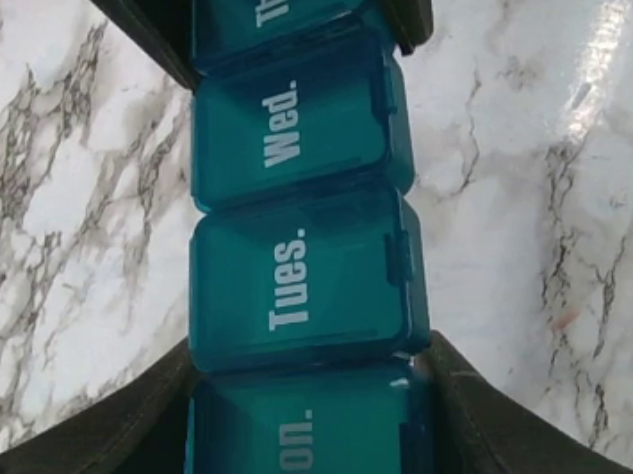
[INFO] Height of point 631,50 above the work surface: 0.0 centimetres
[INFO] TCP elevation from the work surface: 14.4 centimetres
